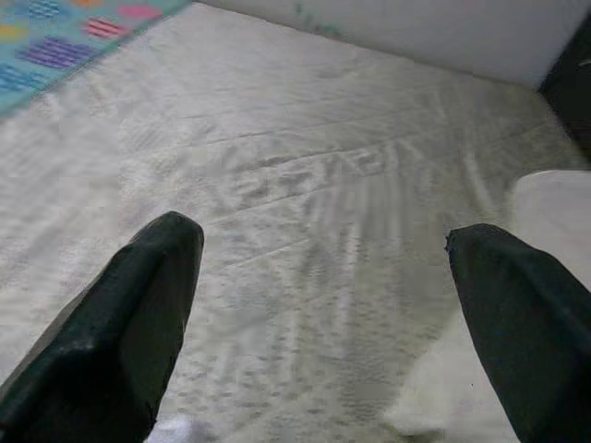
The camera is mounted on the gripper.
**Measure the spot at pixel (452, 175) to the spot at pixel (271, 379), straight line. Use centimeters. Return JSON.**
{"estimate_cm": 59.5}

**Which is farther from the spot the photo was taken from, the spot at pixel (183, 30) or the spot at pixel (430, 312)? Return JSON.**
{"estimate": "spot at pixel (183, 30)"}

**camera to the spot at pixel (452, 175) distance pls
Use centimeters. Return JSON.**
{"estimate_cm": 81.1}

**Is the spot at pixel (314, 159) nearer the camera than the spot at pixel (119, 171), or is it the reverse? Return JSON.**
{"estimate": "spot at pixel (119, 171)"}

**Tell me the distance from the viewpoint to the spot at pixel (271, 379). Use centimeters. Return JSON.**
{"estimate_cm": 43.9}

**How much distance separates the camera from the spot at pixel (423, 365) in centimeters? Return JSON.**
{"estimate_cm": 44.1}

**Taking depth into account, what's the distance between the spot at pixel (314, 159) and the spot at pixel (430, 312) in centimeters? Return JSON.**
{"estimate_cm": 36.5}

